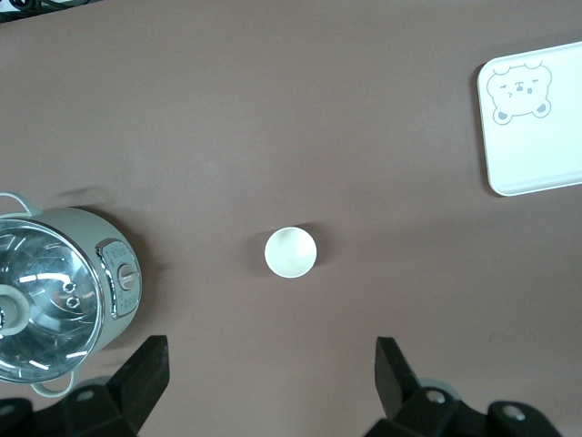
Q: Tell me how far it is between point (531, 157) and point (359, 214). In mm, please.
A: roughly 297 millimetres
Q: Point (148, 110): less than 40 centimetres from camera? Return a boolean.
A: false
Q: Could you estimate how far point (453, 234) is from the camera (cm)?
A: The depth is 59.9 centimetres.
